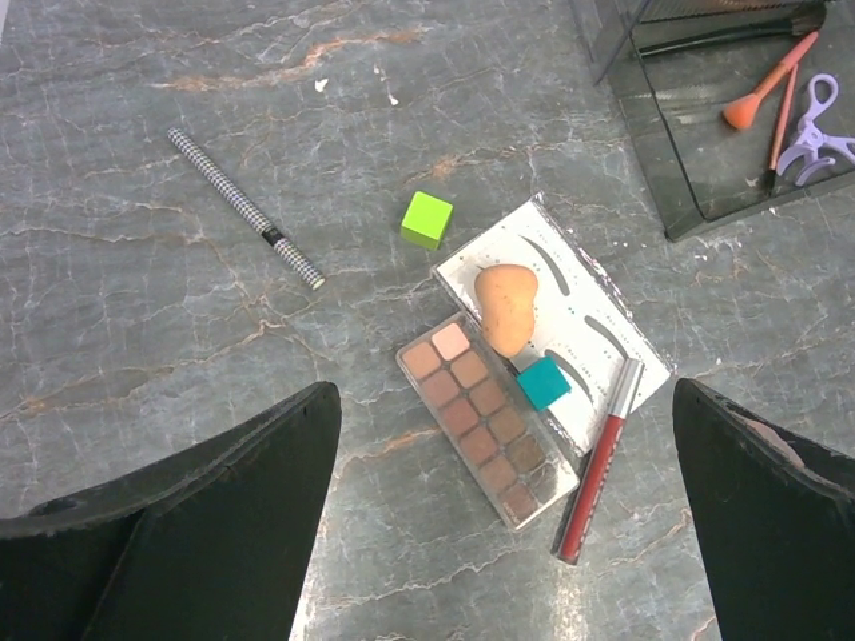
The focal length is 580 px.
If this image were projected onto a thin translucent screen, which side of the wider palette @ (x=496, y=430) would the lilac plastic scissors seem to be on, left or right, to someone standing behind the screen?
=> left
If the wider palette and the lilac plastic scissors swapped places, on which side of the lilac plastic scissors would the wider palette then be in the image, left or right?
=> right
